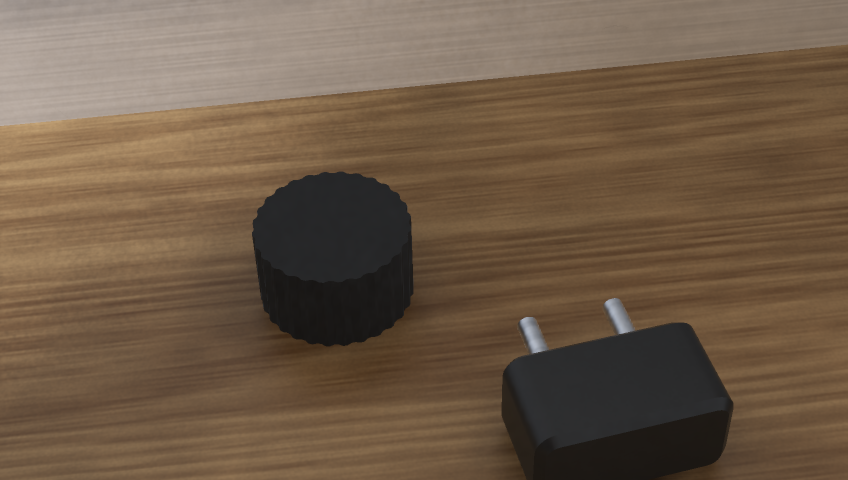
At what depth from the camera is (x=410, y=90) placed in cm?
38.2

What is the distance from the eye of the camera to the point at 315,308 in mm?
312

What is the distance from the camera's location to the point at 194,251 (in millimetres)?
341

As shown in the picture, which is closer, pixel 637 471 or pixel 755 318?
pixel 637 471

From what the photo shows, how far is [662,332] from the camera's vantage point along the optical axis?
0.293 m

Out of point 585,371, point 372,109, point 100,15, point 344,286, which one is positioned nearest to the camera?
point 585,371

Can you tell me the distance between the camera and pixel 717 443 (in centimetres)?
28.9

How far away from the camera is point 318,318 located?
1.032 feet

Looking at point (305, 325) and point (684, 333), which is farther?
point (305, 325)

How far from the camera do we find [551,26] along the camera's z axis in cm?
44.6

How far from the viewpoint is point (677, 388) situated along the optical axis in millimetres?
283

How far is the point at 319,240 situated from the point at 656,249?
8.0cm

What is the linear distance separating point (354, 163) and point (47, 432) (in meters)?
0.102

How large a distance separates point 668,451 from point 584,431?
2.1 cm

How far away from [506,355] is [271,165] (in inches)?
3.29

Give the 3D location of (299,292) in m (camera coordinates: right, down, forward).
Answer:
(-0.026, 0.011, 0.310)

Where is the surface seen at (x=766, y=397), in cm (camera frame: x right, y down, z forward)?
(7.2, 3.3, 30.7)
